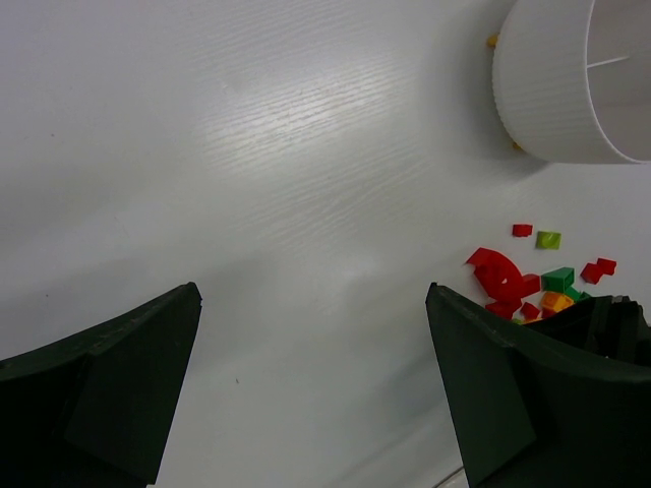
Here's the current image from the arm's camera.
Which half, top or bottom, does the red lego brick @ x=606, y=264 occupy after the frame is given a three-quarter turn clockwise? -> top
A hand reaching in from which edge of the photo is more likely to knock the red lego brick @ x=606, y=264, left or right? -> right
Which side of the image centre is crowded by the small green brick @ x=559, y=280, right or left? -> right
